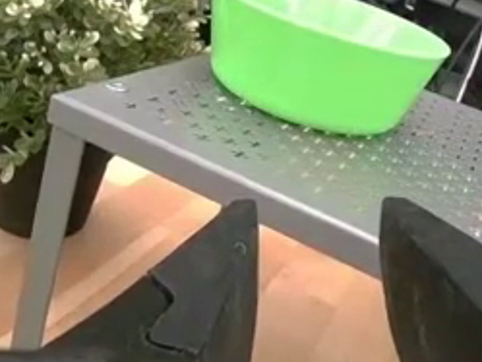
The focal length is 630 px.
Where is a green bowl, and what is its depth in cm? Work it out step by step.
Pixel: (326, 60)
Endpoints: (211, 23), (418, 93)
Size in the image = √((418 - 211)² + (93 - 23)²) = 219 px
True size ≈ 10.0 cm
Depth = focal length × true size / size in the image = 630 × 10.0 / 219 = 28.8 cm
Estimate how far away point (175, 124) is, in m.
0.241
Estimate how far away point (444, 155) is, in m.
0.292
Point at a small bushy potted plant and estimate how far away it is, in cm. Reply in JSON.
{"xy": [49, 8], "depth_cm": 31.4}
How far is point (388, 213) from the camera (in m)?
0.099
